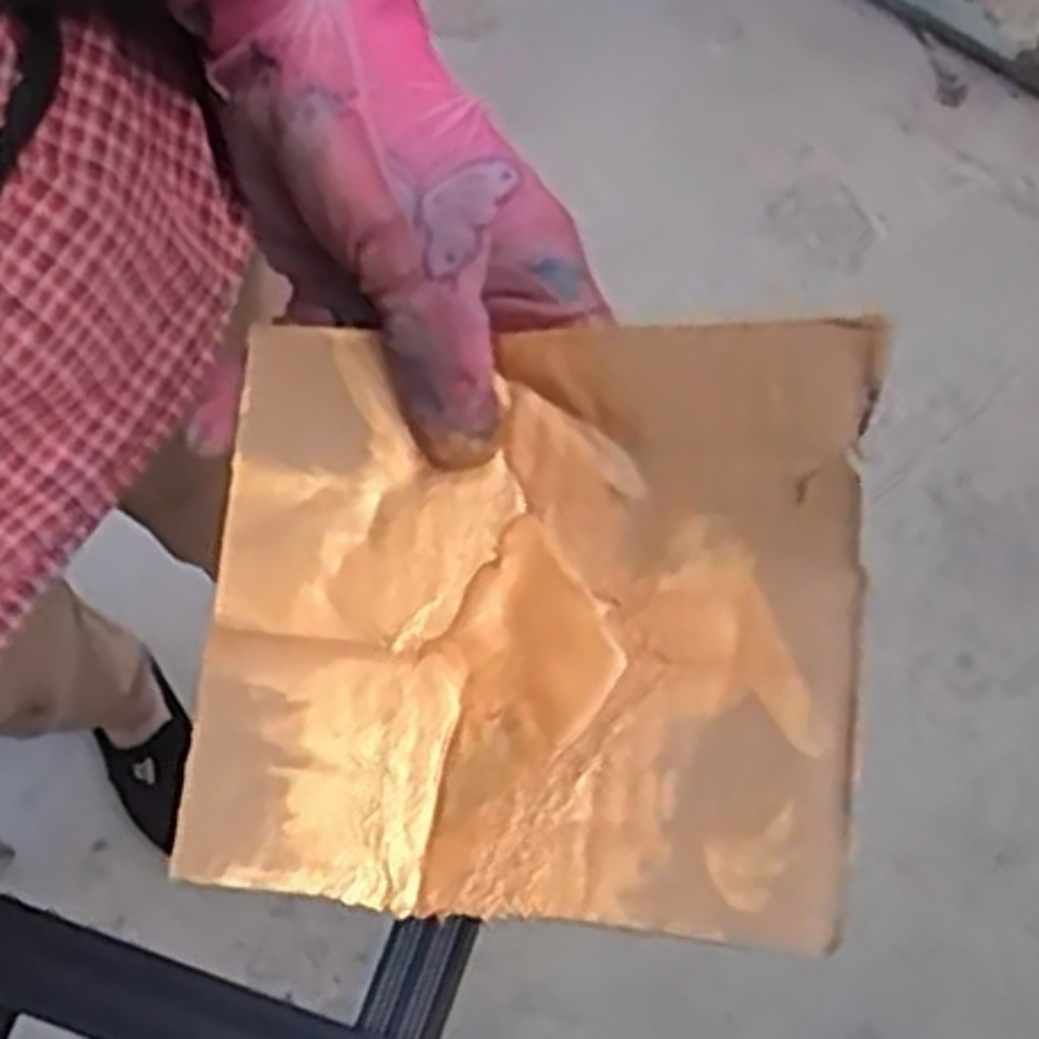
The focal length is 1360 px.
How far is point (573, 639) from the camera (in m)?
0.305
